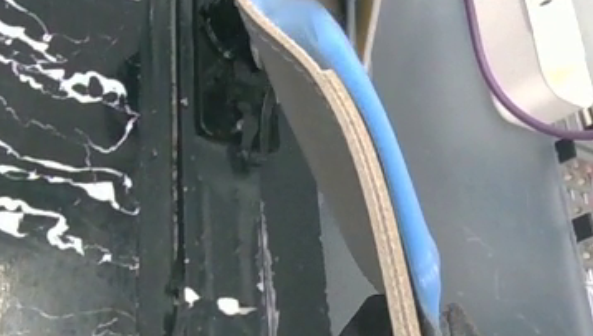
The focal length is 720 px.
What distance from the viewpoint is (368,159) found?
0.11 meters

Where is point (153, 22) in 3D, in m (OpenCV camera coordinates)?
(-0.104, -0.109, 0.580)

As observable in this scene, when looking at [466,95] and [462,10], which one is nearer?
[466,95]

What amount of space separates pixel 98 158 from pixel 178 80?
9.7 centimetres

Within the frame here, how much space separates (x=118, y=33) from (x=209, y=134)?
9.6 cm

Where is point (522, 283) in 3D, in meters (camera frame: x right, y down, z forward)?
(0.237, 0.121, 0.720)

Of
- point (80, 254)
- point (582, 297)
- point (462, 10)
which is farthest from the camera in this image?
point (462, 10)

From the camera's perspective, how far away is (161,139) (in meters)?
0.54

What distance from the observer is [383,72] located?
72.7cm

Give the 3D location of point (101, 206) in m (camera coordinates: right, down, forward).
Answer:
(-0.122, 0.026, 0.490)

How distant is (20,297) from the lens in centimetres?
43.7

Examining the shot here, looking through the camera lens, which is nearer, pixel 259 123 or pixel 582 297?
pixel 259 123

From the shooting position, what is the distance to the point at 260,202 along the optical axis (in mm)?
565

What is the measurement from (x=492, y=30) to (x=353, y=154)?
2.499 feet

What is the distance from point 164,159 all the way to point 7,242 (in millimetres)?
125

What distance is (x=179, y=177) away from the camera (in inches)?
21.07

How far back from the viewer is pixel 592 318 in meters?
0.77

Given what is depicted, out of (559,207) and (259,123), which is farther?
(559,207)

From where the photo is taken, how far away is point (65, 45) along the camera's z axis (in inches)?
20.76

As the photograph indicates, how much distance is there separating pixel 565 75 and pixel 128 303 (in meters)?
0.54

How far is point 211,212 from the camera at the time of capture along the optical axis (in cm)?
53.7

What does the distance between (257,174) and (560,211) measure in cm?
42.8

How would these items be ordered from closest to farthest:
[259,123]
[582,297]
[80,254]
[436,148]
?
[80,254], [259,123], [436,148], [582,297]
